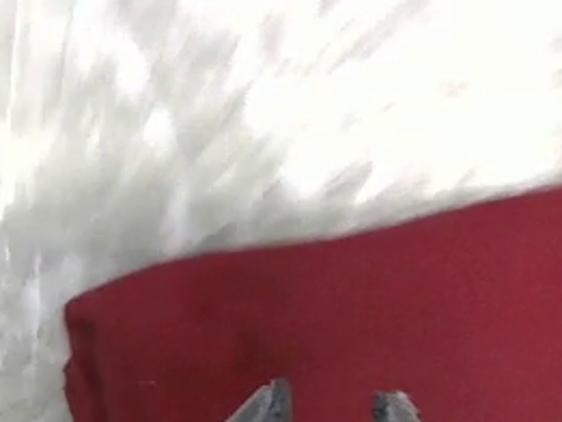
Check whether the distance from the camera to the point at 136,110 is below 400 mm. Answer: Yes.
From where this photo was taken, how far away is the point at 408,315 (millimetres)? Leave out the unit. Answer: 269
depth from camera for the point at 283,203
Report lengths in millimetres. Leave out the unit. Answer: 264
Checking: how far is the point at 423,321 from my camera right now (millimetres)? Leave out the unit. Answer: 271
